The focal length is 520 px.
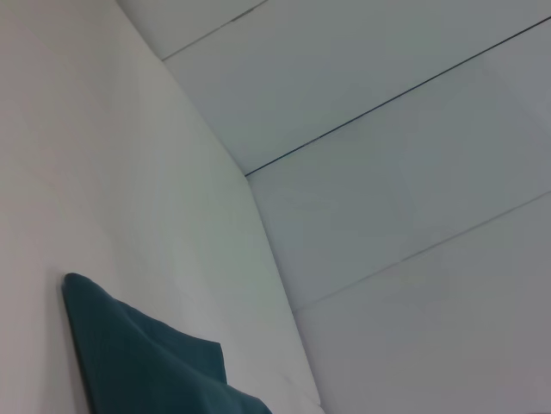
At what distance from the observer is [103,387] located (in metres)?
0.330

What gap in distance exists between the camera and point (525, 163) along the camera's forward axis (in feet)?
3.288

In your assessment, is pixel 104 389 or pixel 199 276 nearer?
pixel 104 389

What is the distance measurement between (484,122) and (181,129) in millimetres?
621

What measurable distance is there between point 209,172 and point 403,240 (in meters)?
0.402

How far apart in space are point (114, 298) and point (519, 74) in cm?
100.8

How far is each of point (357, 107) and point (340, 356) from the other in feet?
1.822

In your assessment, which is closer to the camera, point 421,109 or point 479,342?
point 479,342

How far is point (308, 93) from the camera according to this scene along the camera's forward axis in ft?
3.692

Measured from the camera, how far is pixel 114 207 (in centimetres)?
48.5

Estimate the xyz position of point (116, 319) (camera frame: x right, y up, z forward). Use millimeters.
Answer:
(-104, -74, 357)

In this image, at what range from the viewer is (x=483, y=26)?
110.9 centimetres

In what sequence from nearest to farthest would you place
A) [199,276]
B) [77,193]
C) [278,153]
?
[77,193], [199,276], [278,153]

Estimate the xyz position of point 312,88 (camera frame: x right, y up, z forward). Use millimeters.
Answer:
(91, 260, 1117)

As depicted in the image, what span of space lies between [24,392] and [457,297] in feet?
2.640

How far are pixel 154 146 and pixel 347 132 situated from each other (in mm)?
621

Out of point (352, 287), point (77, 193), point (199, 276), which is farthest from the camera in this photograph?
point (352, 287)

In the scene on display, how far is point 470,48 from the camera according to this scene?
114.4cm

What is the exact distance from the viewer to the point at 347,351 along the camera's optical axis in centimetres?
96.6

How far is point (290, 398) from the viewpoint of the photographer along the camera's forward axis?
0.745m

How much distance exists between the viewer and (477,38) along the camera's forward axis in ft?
3.699

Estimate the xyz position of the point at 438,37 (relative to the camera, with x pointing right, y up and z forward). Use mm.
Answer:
(352, 361, 1103)

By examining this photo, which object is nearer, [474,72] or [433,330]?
[433,330]
